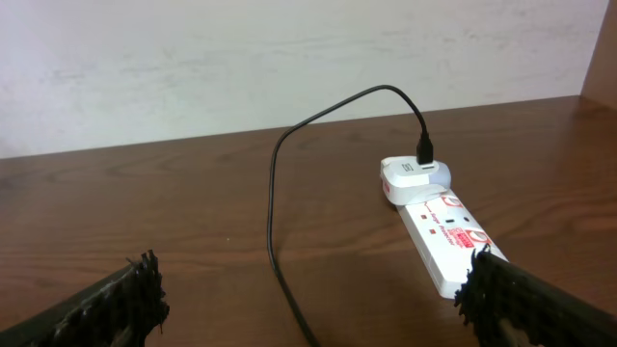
From the camera's viewpoint, the closer of the spot at pixel (303, 159) and the spot at pixel (359, 306) is the spot at pixel (359, 306).
From the camera's viewpoint, the closer of the spot at pixel (136, 278) and the spot at pixel (55, 250) is the spot at pixel (136, 278).
Judging by eye, the spot at pixel (386, 136) is 53.6 centimeters from the camera.
